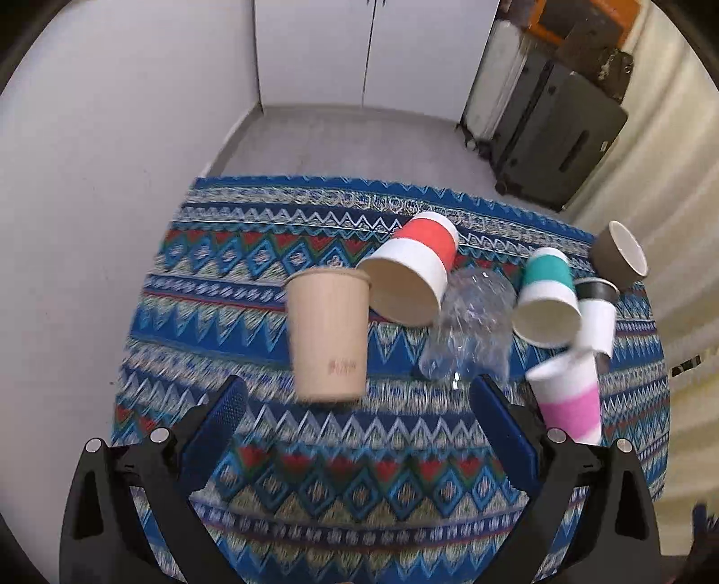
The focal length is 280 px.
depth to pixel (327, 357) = 18 cm
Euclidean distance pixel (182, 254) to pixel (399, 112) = 131 cm
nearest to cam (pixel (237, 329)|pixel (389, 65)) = pixel (237, 329)
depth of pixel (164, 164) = 56 cm
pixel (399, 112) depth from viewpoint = 114 cm
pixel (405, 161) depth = 101 cm
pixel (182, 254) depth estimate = 26 cm
